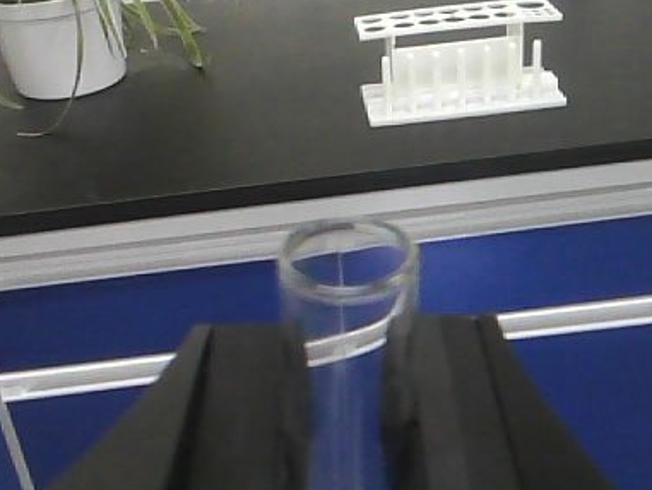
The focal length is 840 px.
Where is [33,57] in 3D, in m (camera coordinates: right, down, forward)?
(-0.355, -0.228, 1.023)

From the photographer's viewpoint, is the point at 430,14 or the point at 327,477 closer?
the point at 327,477

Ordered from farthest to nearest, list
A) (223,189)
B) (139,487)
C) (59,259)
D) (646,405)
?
(646,405), (59,259), (223,189), (139,487)

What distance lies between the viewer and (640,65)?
0.982 m

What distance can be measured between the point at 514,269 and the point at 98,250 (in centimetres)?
44.3

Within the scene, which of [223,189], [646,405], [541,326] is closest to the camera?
[223,189]

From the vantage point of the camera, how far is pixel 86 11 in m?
1.007

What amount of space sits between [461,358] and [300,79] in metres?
0.965

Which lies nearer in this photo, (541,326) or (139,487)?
(139,487)

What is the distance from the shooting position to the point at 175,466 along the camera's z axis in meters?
0.085

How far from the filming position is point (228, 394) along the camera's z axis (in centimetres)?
10.3

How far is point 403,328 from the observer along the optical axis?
0.361ft

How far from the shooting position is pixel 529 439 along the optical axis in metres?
0.090

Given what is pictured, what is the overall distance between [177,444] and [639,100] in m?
0.905

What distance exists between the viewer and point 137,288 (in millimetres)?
908

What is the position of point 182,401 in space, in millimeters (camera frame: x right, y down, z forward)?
(-16, 17, 95)

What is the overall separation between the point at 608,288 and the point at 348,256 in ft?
2.942

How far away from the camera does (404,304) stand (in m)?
0.113

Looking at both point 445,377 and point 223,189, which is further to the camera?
point 223,189

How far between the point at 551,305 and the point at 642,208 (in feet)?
0.484

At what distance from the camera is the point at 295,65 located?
1089 millimetres

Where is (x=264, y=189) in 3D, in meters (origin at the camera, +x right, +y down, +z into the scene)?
(-0.060, -0.054, 0.822)

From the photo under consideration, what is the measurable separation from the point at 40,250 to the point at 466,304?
45.5 cm
